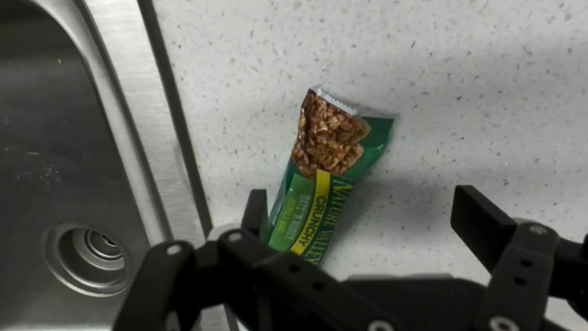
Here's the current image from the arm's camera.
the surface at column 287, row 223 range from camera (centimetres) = 20
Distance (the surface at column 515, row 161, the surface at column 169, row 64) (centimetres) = 21
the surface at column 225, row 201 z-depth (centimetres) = 23
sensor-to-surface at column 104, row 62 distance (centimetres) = 19
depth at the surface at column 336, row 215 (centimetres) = 20
